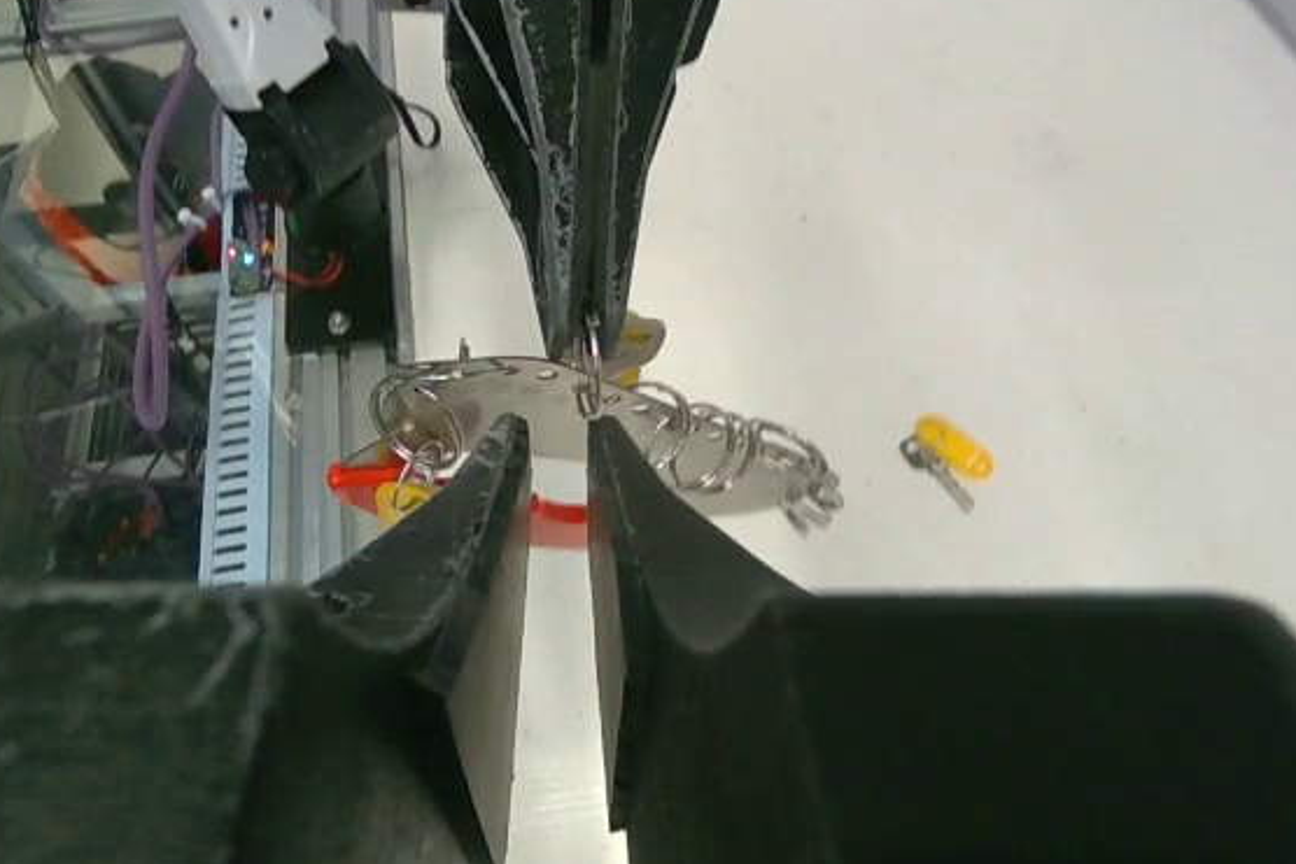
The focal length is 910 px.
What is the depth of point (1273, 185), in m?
0.638
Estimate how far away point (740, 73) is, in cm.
70.3
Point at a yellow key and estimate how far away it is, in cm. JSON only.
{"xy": [970, 459], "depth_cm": 52.4}
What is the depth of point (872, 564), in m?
0.496
